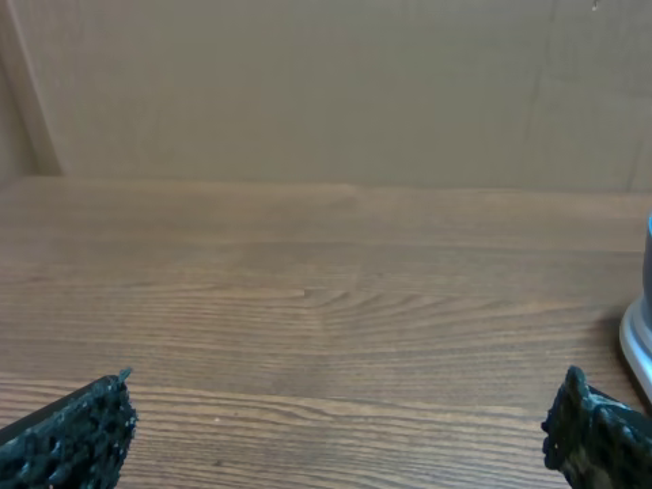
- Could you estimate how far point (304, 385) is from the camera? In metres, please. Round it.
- The camera is 0.31 m from point (304, 385).
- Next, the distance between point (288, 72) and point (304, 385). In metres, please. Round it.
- Looks like 0.40 m.
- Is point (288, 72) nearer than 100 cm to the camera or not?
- yep
